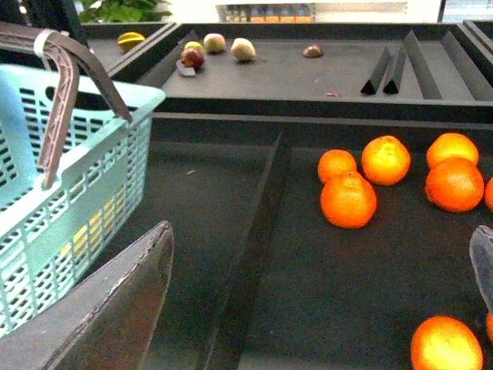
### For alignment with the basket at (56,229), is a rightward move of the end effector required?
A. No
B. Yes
A.

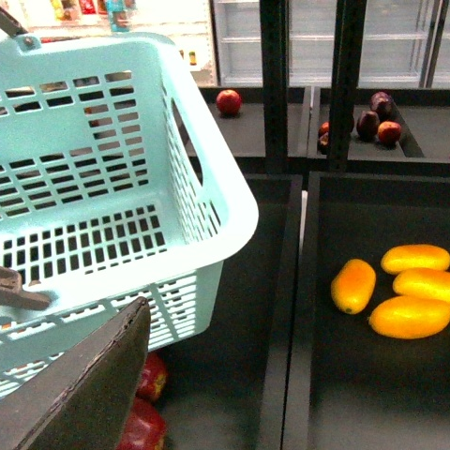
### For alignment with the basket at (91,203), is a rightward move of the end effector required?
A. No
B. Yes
A.

